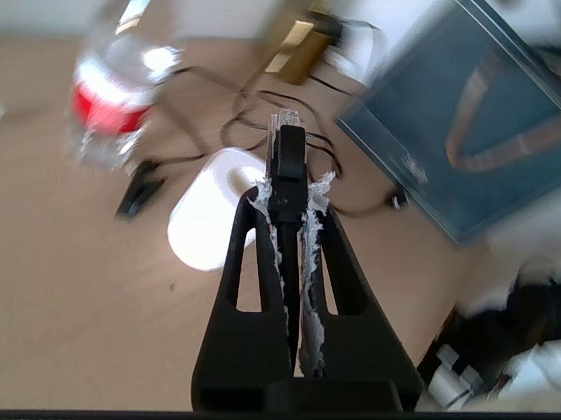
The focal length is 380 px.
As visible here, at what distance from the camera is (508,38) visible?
0.524 meters

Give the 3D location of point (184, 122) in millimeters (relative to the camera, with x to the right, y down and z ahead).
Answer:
(-124, -112, 471)

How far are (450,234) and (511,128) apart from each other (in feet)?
0.671

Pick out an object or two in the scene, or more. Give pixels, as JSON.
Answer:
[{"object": "ethernet cable", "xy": [284, 119]}]

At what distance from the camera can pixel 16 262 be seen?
28.2cm

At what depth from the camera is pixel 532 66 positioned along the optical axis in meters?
0.527

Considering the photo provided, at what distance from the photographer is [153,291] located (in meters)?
0.337

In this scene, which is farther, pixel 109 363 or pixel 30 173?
pixel 30 173

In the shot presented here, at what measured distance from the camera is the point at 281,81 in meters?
0.655

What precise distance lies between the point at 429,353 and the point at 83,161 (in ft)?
1.519

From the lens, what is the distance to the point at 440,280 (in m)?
0.608

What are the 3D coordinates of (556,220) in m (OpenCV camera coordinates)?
(0.488, 0.020, 0.710)

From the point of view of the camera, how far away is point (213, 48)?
23.23 inches

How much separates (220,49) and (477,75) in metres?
0.384

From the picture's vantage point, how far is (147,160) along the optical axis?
399 millimetres

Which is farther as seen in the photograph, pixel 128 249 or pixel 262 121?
pixel 262 121

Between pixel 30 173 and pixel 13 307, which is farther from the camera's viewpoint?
pixel 30 173

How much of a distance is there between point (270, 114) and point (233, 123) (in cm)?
8.4
